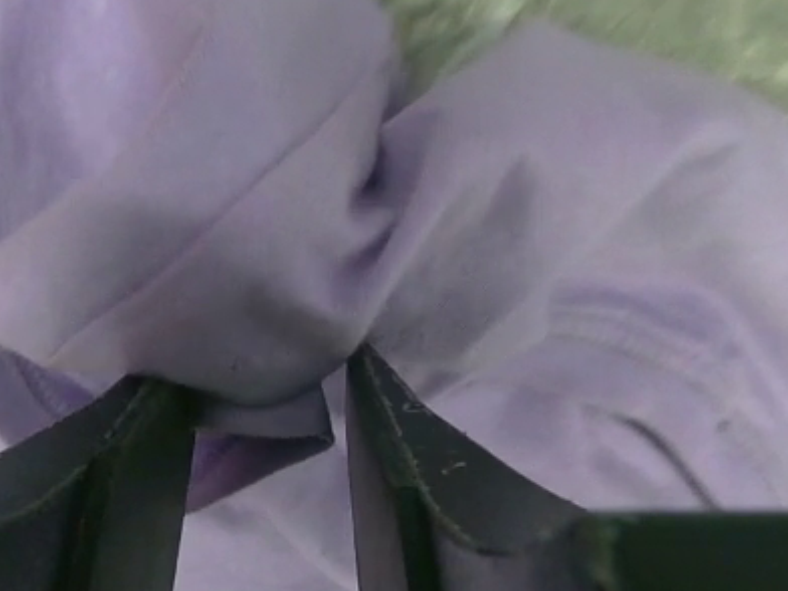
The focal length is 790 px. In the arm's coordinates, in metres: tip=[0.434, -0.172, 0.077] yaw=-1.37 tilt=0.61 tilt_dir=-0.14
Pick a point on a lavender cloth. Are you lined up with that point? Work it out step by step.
Lavender cloth: at (75, 137)
Going straight down, the gripper lands at: (271, 357)
Gap right in the picture ≈ -0.036 m
Gap up in the picture ≈ 0.036 m
Picture right, in the arm's axes = (cos(yaw), sin(yaw)) = (cos(-1.37), sin(-1.37)) = (0.199, -0.980)
Picture up, in the arm's axes = (-sin(yaw), cos(yaw)) = (0.980, 0.199)
Move = gap right × picture right + gap up × picture up = -0.036 × (0.199, -0.980) + 0.036 × (0.980, 0.199) = (0.028, 0.042) m
Goal = tip + move = (0.434, -0.172) + (0.028, 0.042) = (0.462, -0.130) m
Distance to move = √(0.028² + 0.042²) = 0.050 m
Lined up (within 0.02 m)? 0.050 ≥ 0.02, so no
